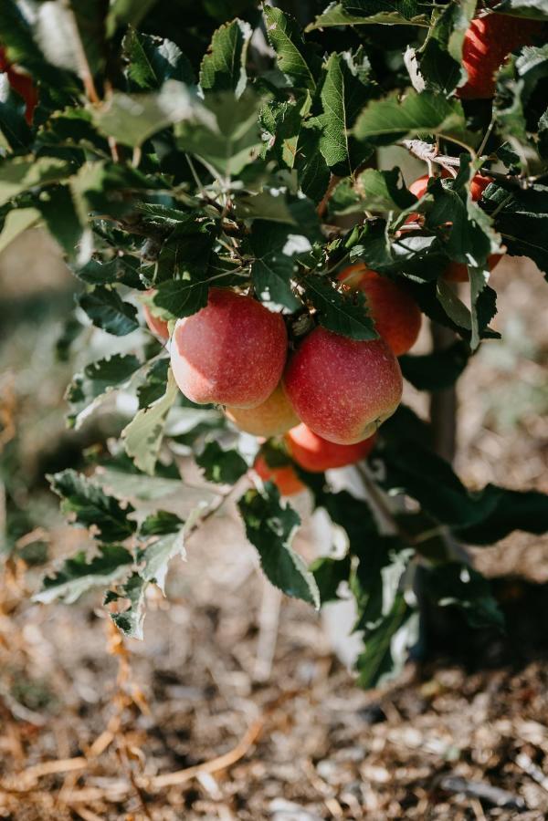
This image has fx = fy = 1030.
**Question:** Determine whether the green leaf at pixel [343, 111] is positioned at a distance of less than 100 centimetres from the camera. Reply YES or NO.
**Answer:** YES

**Question:** Which would the camera see as farther away: the cluster of apples at pixel [295, 379] or the dark green leaf at pixel [277, 543]?
**Answer:** the dark green leaf

**Question:** Judging from the image, how far is the ripe apple at pixel [229, 351] from the green leaf at pixel [343, 111] (centimeters)? Write numbers in words.
**Answer:** sixteen centimetres

**Question:** From this vantage point, how far off is the ripe apple at pixel [229, 351] (centimeters)? Write numbers in words.
**Answer:** sixty-two centimetres

**Question:** Is it the case that the spot at pixel [51, 592] lies farther from the camera than the spot at pixel [279, 120]? Reply YES or NO.
**Answer:** YES

